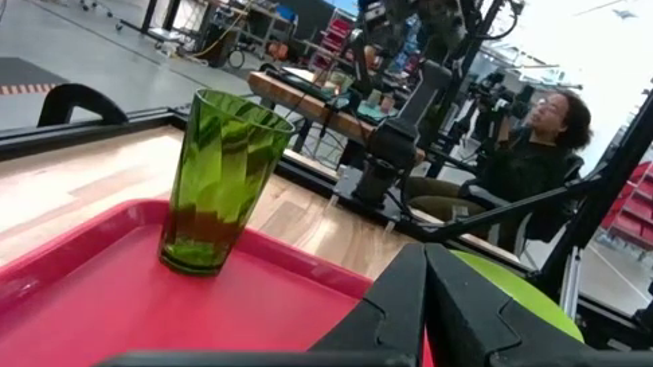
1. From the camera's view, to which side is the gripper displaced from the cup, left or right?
Right.
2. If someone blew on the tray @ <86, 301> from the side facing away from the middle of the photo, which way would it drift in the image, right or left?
Right.
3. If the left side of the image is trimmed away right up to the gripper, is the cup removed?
Yes.
